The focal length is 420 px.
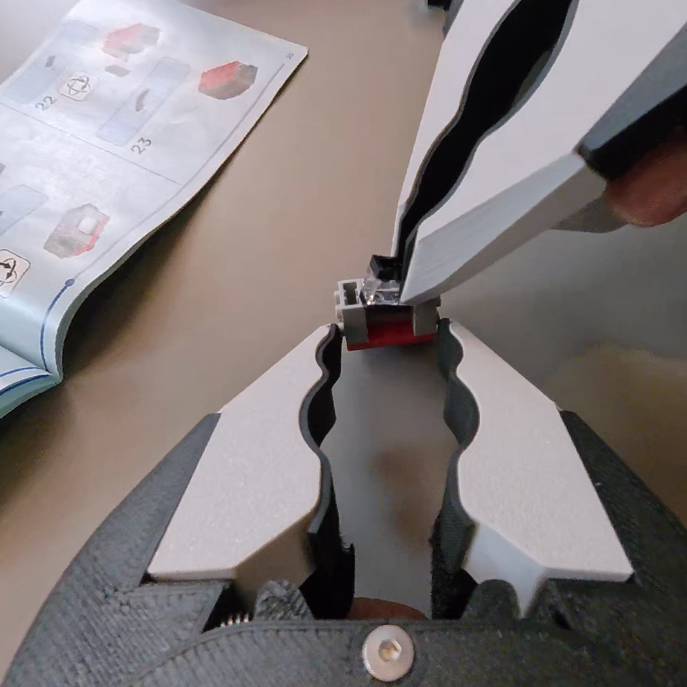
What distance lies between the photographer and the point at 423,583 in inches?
5.21

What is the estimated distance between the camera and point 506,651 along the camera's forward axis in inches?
1.81

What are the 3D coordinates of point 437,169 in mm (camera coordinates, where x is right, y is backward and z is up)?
(28, -119, 48)

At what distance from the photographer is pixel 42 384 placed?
0.560 feet

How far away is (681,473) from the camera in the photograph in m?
0.131

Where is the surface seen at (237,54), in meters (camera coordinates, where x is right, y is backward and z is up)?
(-0.050, -0.226, 0.142)

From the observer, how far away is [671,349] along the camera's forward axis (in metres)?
0.146

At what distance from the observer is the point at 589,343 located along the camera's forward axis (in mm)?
152

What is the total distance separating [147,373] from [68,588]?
118mm

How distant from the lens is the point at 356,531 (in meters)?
0.141

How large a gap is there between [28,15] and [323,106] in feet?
0.568

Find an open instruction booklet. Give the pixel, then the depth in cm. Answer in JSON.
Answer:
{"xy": [49, 173], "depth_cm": 20.4}

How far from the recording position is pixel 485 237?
0.331 ft
